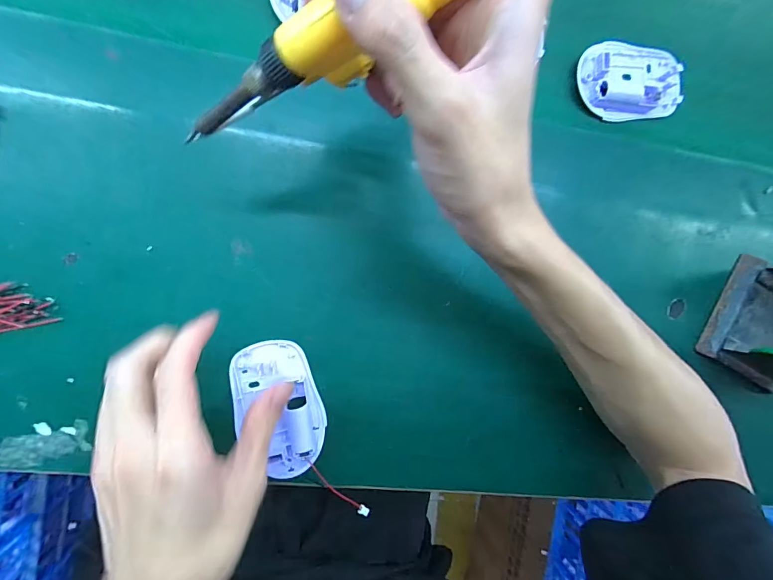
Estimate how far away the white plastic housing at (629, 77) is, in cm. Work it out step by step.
Edge pixels: (575, 81), (682, 81)
Actual size ≈ 8.6 cm
Apparent size = 682 - 575 = 107 px
Focal length ≈ 400 px
Distance = focal length * actual size / apparent size = 400 * 8.6 / 107 = 32.1 cm
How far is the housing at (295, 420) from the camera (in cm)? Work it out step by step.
Edge pixels: (254, 343), (299, 476)
Actual size ≈ 10.1 cm
Apparent size = sqrt((299 - 254)^2 + (476 - 343)^2) = 140 px
Distance = focal length * actual size / apparent size = 400 * 10.1 / 140 = 28.9 cm
